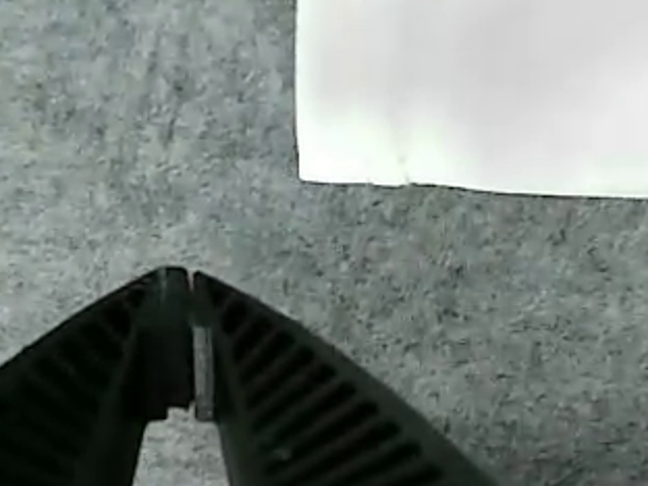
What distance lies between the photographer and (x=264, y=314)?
0.122 m

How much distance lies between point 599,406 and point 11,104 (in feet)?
0.470

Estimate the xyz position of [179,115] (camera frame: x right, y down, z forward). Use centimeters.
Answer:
(-2.7, -2.4, 17.3)

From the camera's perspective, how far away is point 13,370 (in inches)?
4.17

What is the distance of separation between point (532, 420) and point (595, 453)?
18 millimetres

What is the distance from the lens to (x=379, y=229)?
0.191m

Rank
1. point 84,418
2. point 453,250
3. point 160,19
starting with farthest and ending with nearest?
point 453,250 → point 160,19 → point 84,418

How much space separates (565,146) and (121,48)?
0.085 meters

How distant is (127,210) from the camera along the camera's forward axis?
18.4 cm

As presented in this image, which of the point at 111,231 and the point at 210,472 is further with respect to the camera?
the point at 210,472

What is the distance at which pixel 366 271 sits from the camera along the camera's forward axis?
0.197 metres

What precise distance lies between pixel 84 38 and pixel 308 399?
88 millimetres

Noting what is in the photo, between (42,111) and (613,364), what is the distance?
5.23 inches

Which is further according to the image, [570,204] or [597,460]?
[597,460]

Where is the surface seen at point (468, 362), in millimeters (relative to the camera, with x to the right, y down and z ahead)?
(31, 25, 212)

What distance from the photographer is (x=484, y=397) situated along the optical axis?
0.219m

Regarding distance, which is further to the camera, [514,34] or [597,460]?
[597,460]

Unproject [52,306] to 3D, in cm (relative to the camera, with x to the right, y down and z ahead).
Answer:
(-5.7, 1.3, 19.6)

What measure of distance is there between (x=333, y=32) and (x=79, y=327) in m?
0.076

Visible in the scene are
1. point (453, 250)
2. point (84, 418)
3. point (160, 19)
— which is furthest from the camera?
point (453, 250)

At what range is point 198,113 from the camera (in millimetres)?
173

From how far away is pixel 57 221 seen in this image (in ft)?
0.603

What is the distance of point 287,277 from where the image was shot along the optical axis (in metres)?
0.196
